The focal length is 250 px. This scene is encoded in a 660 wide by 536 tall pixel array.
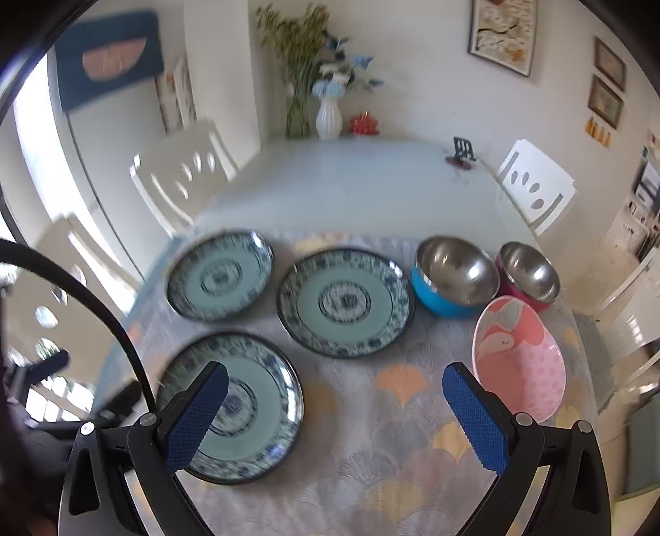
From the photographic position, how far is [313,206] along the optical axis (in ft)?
1.57

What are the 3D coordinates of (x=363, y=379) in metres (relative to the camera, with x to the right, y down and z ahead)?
(0.034, 0.094, 0.265)

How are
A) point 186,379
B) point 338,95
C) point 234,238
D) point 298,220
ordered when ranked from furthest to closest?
point 338,95 → point 298,220 → point 234,238 → point 186,379

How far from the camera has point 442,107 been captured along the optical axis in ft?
2.21

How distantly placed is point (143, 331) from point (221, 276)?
0.15m

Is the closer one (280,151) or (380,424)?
(380,424)

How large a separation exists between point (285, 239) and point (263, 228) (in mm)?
59

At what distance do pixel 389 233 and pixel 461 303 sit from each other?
21.0 cm

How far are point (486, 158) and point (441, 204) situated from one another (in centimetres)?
58.8

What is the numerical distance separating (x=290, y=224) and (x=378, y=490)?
41.7cm

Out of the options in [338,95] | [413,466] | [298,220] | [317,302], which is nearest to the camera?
[413,466]

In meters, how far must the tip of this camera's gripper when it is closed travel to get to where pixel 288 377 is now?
0.14

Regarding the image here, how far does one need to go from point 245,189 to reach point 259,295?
351 mm

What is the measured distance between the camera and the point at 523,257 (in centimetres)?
31.7

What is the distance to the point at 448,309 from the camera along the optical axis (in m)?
0.27

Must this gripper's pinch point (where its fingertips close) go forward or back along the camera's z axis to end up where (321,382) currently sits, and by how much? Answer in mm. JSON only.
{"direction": "forward", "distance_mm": 133}

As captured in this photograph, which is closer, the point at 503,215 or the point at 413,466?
the point at 413,466

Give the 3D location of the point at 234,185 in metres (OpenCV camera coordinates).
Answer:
(-0.238, -0.264, 0.557)

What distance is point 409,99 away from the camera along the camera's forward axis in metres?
0.68

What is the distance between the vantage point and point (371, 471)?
0.660ft

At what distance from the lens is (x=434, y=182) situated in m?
0.57

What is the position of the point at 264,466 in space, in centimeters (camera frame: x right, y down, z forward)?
(-6.3, 16.4, 19.3)

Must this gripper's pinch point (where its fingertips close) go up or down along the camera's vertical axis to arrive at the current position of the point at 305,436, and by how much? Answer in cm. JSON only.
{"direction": "down", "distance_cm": 10.8}

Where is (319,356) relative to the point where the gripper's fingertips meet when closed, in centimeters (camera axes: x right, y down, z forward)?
(-1.5, 3.5, 15.2)

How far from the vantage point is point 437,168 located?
63.6cm

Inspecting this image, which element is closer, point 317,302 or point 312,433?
point 312,433

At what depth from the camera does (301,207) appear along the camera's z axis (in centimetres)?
47.5
